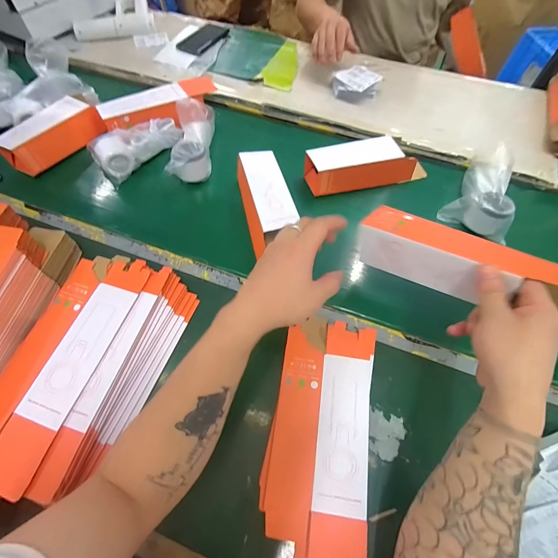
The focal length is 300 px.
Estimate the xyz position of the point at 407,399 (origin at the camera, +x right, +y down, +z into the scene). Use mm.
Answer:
(171, 161, 400)

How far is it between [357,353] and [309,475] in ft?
0.521

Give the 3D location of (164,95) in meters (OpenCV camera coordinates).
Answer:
(-0.242, -0.389, 0.637)

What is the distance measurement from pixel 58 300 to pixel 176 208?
0.300 meters

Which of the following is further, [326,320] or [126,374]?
[326,320]

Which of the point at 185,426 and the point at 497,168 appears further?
the point at 497,168

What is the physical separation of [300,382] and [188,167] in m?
0.417

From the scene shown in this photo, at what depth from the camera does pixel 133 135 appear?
561mm

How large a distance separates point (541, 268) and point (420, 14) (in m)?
0.922

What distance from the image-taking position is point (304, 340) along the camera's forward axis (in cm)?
41.8

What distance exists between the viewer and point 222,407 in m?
0.294

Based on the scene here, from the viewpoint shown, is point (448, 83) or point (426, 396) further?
point (448, 83)

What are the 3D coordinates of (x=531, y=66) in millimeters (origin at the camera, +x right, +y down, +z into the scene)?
(1182, -994, 1406)

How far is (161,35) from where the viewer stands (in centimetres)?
81.2

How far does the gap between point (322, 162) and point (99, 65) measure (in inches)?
24.02

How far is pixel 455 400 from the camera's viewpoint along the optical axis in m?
0.400

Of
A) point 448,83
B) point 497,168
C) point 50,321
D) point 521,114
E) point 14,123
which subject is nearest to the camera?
point 50,321

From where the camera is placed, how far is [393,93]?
72.4 cm

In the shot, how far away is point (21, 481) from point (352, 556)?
35.5 cm

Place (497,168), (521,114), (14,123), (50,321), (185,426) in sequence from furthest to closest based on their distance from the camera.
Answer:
(521,114) → (14,123) → (497,168) → (50,321) → (185,426)

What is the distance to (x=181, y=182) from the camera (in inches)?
23.39

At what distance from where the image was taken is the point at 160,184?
0.599 metres

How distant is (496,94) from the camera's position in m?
0.729
